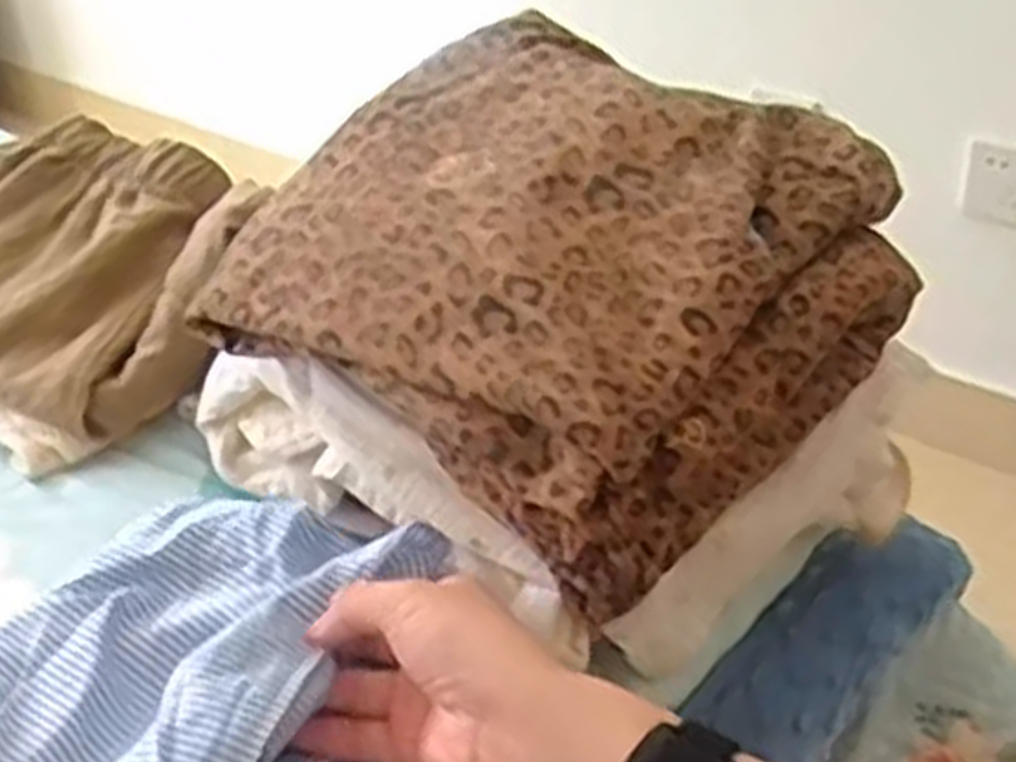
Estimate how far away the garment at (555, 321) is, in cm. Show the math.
Opposite edges: (354, 111), (797, 449)
Physical size ≈ 27.4 cm
Apparent size = √((797 − 354)² + (449 − 111)²) = 557 px
Focal length ≈ 1330 px
Depth = focal length × physical size ÷ apparent size = 1330 × 27.4 ÷ 557 = 65.4 cm
